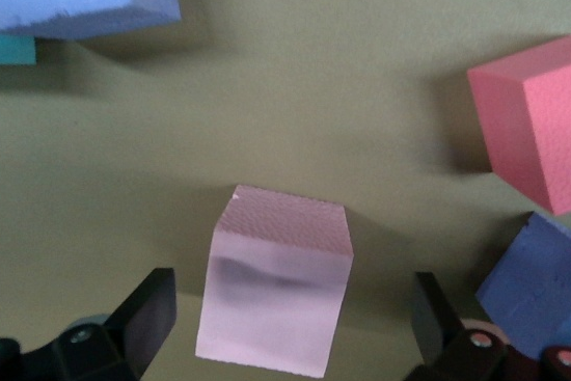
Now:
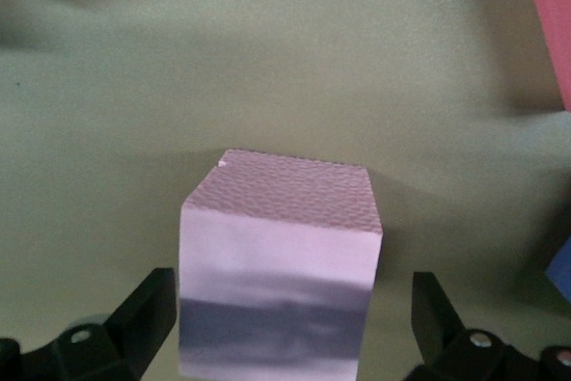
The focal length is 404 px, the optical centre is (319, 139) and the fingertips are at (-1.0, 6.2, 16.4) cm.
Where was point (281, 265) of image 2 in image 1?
[281, 277]
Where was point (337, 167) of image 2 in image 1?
[322, 204]
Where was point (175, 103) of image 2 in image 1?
[200, 147]
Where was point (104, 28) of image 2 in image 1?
[151, 86]
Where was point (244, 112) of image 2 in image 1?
[253, 157]
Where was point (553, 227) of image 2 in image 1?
[482, 259]
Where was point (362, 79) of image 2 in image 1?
[345, 139]
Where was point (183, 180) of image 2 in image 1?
[200, 206]
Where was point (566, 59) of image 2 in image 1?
[491, 137]
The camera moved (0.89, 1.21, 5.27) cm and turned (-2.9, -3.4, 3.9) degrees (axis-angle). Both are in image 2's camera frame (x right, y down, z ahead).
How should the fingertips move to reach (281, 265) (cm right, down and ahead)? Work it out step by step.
Match in image 1: (281, 277)
Lens distortion: small
With the camera's turn undone = (281, 277) rotated by (2.9, 3.4, -3.9) degrees = (314, 256)
Disparity in x = 314 − 281 = 33 px
Pixels from centre = 314 − 319 = -5 px
Depth = (focal length × move right − pixels from centre × move ahead) ÷ disparity = (404 × 0.89 − (-5) × 5.27) ÷ 33 = (359.56 − (-26.35)) ÷ 33 = 385.91 ÷ 33 = 11.7 cm
Right of the camera = (x − centre x) × depth ÷ focal length = (281 − 319) × 11.7 ÷ 404 = -1.1 cm
Down from the camera = (y − centre y) × depth ÷ focal length = (265 − 139) × 11.7 ÷ 404 = 3.6 cm
Offset = (right, down, depth) − fingertips = (-1.1, 3.6, 11.7) − (-1.0, 6.2, 16.4) = (-0.1, -2.6, -4.7) cm
Between the fingers? no
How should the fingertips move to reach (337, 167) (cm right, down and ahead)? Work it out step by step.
Match in image 1: (322, 204)
Lens distortion: small
With the camera's turn undone = (322, 204) rotated by (2.9, 3.4, -3.9) degrees = (350, 182)
Disparity in y = 182 − 167 = 15 px
Pixels from centre = 182 − 139 = 43 px
Depth = (focal length × move down − pixels from centre × move ahead) ÷ disparity = (404 × 1.21 − 43 × 5.27) ÷ 15 = (488.84 − 226.61) ÷ 15 = 262.23 ÷ 15 = 17.5 cm
Right of the camera = (x − centre x) × depth ÷ focal length = (337 − 319) × 17.5 ÷ 404 = 0.8 cm
Down from the camera = (y − centre y) × depth ÷ focal length = (167 − 139) × 17.5 ÷ 404 = 1.2 cm
Offset = (right, down, depth) − fingertips = (0.8, 1.2, 17.5) − (-1.0, 6.2, 16.4) = (1.8, -5.0, 1.1) cm
Between the fingers? no
